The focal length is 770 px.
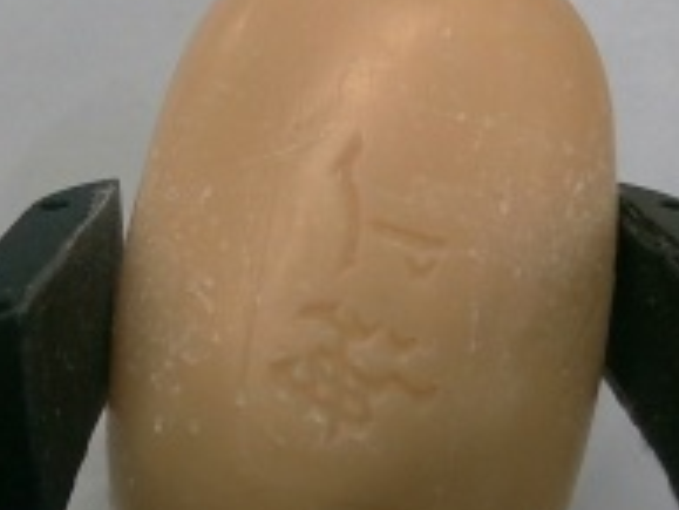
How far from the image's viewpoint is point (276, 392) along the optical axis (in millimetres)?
81

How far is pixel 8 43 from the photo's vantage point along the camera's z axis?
0.15m

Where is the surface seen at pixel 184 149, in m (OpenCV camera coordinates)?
(-0.018, -0.013, 0.090)

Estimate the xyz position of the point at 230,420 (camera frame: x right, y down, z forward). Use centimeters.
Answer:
(-1.2, 1.8, 8.2)

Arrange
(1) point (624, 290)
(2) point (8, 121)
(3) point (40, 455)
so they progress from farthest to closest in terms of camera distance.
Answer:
(2) point (8, 121) > (1) point (624, 290) > (3) point (40, 455)

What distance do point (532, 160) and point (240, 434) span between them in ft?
0.15

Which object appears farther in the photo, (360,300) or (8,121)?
(8,121)

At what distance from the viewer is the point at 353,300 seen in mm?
81

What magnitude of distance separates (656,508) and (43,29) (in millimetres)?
146

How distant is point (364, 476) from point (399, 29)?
5.0 centimetres

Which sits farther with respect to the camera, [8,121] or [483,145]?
[8,121]

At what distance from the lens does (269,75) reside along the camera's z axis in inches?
3.48

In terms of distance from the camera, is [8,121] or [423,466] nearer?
[423,466]

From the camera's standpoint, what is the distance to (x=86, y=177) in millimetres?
144

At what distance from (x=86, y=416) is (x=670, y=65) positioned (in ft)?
0.41

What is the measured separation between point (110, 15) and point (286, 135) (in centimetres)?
8.4

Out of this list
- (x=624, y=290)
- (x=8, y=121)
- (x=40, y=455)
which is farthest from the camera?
(x=8, y=121)

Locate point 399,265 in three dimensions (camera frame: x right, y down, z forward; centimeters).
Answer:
(0.6, 0.1, 8.2)

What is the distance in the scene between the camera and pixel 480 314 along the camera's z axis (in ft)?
0.27

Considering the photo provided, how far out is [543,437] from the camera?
8.7cm

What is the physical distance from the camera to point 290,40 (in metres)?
0.09

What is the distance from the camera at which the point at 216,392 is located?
8.2 centimetres

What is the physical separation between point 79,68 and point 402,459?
10.6 cm
